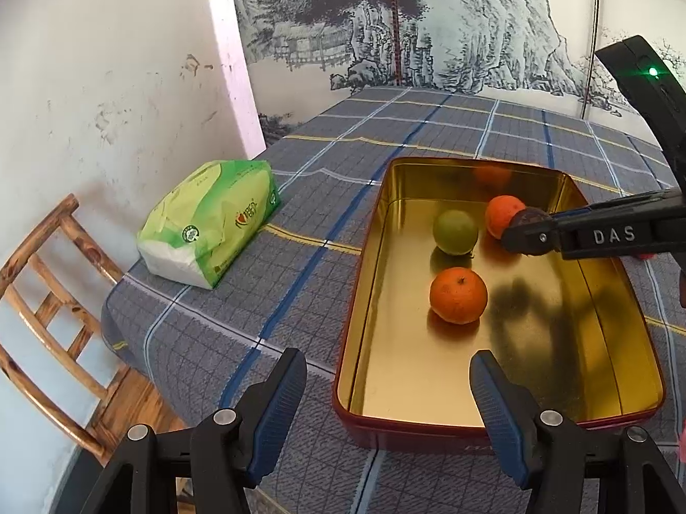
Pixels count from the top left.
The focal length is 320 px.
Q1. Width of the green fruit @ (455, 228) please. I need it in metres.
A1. 0.036 m.

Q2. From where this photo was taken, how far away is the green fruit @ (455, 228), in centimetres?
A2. 23.9 cm.

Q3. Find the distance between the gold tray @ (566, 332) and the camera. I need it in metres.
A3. 0.202 m.

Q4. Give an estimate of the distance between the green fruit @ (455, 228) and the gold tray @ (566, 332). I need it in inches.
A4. 4.6 in.

